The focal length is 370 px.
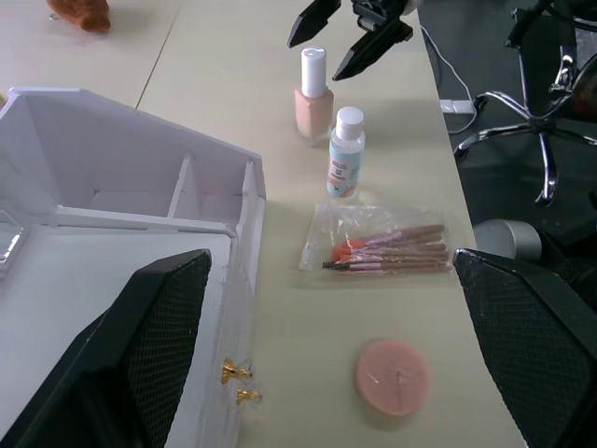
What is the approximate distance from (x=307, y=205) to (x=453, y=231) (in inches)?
5.74

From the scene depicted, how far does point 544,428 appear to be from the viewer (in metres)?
0.064

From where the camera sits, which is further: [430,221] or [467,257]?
[430,221]

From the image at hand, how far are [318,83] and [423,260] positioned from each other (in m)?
0.200

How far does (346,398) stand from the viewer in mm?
279

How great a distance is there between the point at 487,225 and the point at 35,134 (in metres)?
0.513

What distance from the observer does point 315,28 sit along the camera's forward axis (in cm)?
39.4

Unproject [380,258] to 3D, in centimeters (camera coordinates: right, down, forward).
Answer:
(7.5, 3.2, 33.9)

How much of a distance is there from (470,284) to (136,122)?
279 mm

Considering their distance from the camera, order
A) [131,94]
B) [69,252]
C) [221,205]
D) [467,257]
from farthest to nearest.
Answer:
[131,94], [221,205], [69,252], [467,257]

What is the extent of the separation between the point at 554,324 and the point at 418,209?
320 millimetres

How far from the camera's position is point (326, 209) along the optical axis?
37.5 centimetres

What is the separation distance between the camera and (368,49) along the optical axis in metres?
0.357

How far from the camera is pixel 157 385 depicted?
0.067 m

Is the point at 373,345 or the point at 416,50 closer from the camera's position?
the point at 373,345

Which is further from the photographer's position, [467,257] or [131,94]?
[131,94]

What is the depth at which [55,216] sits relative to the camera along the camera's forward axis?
21.7 centimetres

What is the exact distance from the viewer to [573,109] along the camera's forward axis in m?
0.966

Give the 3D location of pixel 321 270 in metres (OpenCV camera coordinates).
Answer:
(0.021, 0.044, 0.340)

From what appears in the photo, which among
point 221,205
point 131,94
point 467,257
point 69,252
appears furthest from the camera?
point 131,94

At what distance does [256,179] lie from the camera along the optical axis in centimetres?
33.8

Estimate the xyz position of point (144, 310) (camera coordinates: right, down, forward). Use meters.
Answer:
(-0.027, 0.016, 0.065)

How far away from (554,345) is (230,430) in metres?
0.217
